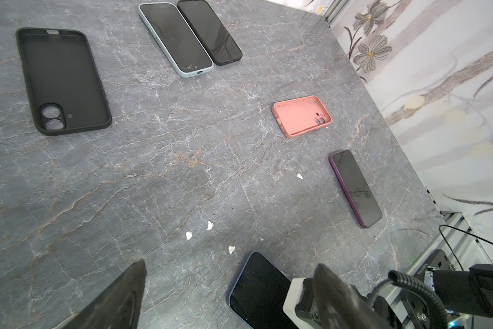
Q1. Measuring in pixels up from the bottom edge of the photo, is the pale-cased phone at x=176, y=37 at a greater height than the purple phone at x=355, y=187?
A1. yes

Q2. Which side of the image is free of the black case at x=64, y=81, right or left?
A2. right

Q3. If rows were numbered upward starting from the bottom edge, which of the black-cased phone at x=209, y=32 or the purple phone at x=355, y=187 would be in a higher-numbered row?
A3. the black-cased phone

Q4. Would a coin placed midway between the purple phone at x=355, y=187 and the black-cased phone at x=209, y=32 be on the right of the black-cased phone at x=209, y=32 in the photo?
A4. yes

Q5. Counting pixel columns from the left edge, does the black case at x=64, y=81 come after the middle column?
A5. no

